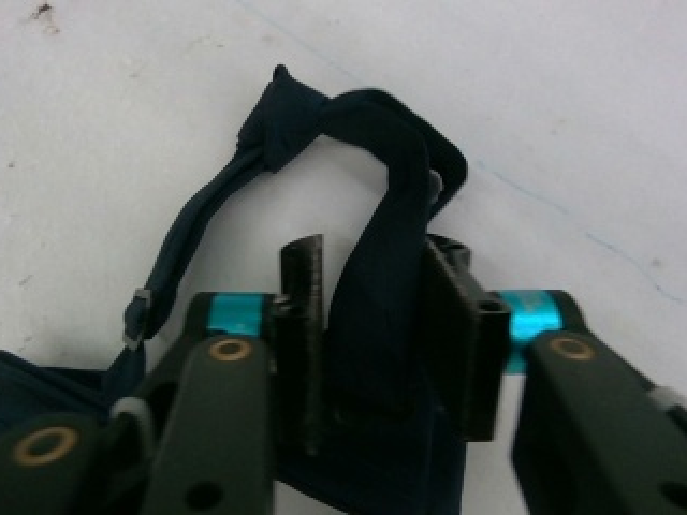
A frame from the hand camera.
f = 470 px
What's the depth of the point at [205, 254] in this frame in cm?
12.2
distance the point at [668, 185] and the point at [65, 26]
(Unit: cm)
17.6
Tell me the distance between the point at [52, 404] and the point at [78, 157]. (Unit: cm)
7.2
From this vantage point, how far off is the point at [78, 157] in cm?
13.0
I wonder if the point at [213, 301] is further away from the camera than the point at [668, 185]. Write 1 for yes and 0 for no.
0
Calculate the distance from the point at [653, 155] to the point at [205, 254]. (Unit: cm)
11.7
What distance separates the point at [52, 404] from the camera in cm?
9.2
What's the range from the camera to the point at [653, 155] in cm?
12.0
